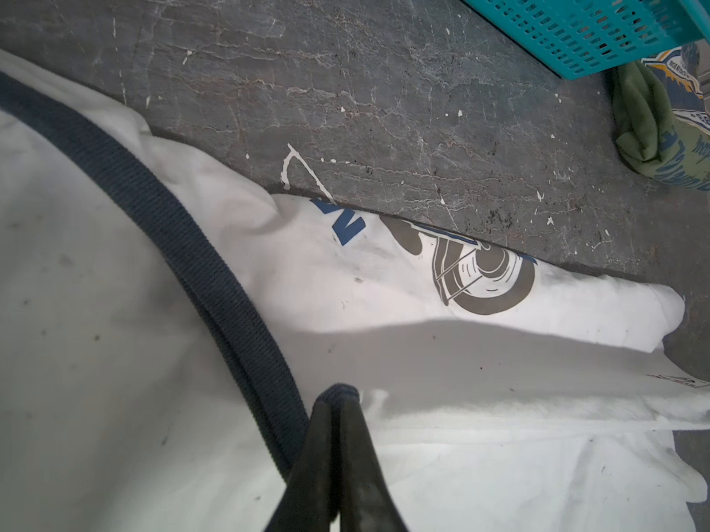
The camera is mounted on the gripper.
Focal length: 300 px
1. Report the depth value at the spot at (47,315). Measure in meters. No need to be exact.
0.10 m
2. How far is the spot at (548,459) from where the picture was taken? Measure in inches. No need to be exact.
9 in
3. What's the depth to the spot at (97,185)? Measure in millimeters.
104 mm
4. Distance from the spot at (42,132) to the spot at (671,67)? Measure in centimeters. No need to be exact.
62 cm
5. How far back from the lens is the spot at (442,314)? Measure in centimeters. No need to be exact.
19 cm
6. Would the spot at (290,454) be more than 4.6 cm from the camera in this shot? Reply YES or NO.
YES
